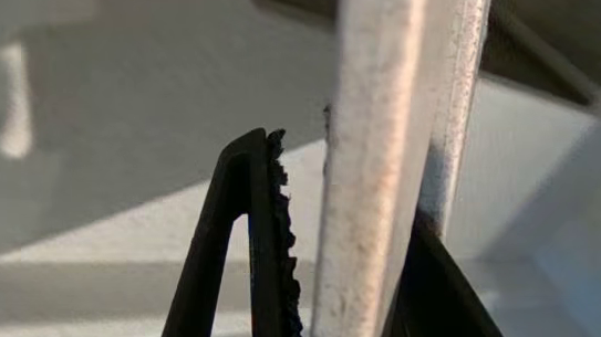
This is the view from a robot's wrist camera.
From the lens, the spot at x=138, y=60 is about twenty-nine centimetres away.
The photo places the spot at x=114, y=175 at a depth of thirty-two centimetres.
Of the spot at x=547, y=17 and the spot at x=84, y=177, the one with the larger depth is the spot at x=547, y=17.
